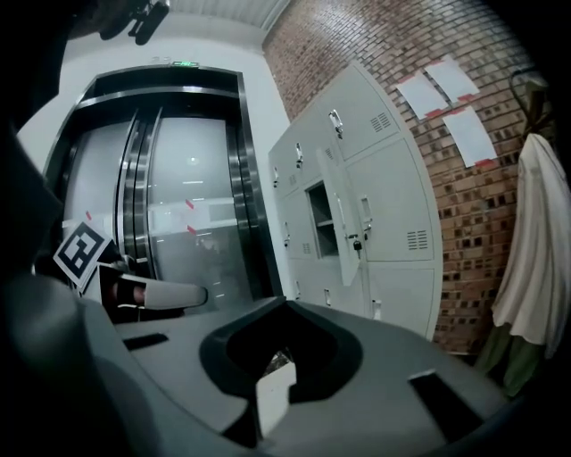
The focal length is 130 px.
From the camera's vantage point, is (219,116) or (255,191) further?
(219,116)

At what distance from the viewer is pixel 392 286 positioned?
0.429 metres

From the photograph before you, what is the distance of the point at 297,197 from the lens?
0.849m

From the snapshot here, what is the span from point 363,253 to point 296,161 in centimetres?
62.3

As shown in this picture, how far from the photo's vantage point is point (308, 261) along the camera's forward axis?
2.738 ft

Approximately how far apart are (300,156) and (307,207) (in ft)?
1.059

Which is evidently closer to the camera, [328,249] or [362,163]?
[362,163]

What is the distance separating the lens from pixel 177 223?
0.865 m

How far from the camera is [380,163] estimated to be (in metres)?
0.416

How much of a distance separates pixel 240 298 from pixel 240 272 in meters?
0.223

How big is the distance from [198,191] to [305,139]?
910 millimetres

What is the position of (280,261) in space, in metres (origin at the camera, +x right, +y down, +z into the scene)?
(-0.037, 0.273, 1.018)

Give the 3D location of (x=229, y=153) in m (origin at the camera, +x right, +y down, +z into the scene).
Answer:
(-0.545, -0.723, 1.166)

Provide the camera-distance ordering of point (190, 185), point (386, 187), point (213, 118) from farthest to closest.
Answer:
point (213, 118), point (190, 185), point (386, 187)

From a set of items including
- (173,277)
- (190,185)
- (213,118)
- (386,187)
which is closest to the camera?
(386,187)

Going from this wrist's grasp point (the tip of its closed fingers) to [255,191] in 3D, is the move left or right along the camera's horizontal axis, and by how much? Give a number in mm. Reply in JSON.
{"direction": "left", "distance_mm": 222}

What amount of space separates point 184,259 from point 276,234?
28.80 inches

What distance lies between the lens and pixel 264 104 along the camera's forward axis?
1292 millimetres

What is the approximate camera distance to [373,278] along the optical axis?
49.6 cm

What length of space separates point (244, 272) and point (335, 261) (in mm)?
762

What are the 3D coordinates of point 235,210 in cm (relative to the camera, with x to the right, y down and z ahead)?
(-43.7, -14.5, 112.2)

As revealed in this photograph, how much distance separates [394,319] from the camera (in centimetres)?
41.0

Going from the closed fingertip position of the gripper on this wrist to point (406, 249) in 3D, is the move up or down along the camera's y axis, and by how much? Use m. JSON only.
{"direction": "down", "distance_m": 0.028}

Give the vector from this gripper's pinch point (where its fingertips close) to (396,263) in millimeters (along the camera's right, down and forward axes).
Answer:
(428, 87, 307)

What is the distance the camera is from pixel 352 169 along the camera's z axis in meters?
0.515

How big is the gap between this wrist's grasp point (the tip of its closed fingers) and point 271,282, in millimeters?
918

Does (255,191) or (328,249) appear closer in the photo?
(328,249)
